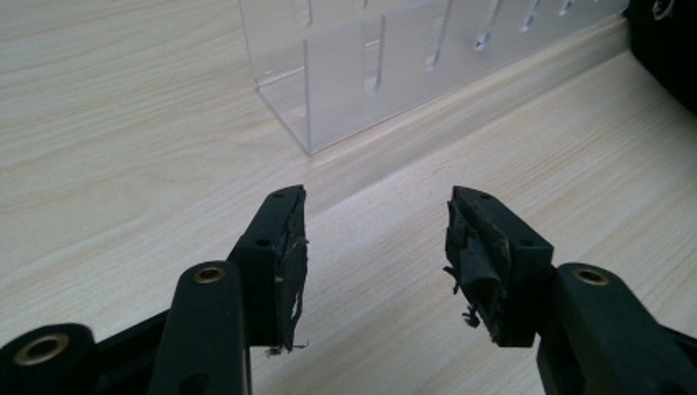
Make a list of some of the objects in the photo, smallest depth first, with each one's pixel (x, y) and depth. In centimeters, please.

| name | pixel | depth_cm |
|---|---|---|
| black plastic part | [617, 346] | 6.2 |
| black plastic part | [203, 348] | 6.4 |
| black plastic part | [55, 359] | 6.4 |
| black plastic part | [559, 371] | 7.7 |
| black plastic part | [125, 359] | 7.7 |
| black plastic part | [270, 257] | 8.8 |
| black plastic part | [498, 262] | 9.3 |
| clear acrylic rack | [331, 71] | 15.4 |

